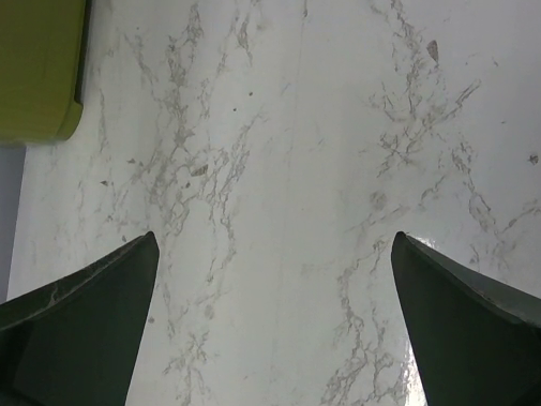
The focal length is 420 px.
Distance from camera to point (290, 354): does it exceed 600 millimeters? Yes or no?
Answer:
No.
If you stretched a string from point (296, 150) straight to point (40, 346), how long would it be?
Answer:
275 millimeters.
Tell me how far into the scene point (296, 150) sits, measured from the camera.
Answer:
338 millimeters.
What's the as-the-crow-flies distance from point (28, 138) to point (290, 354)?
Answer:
476 millimeters.
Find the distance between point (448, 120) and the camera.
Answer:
260 millimeters.
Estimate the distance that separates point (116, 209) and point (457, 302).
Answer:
476 millimeters.
